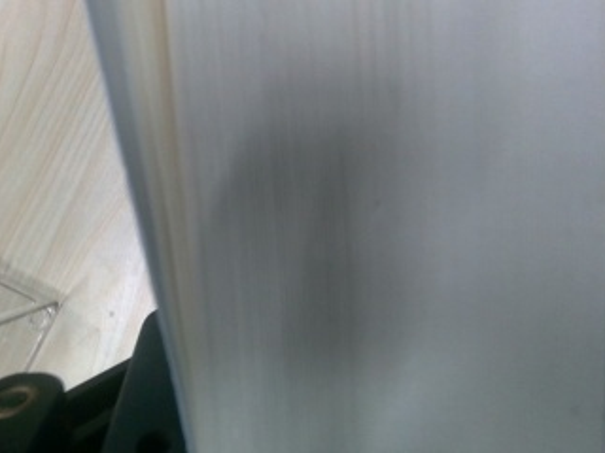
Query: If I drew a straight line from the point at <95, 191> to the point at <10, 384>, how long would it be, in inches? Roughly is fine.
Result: 9 inches
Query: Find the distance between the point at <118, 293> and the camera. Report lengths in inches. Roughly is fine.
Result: 11 inches
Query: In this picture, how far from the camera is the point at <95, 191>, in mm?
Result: 272 millimetres
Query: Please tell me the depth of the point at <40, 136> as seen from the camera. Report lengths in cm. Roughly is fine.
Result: 27 centimetres
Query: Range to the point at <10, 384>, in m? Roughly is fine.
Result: 0.06 metres
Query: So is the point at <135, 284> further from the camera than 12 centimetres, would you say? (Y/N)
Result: Y
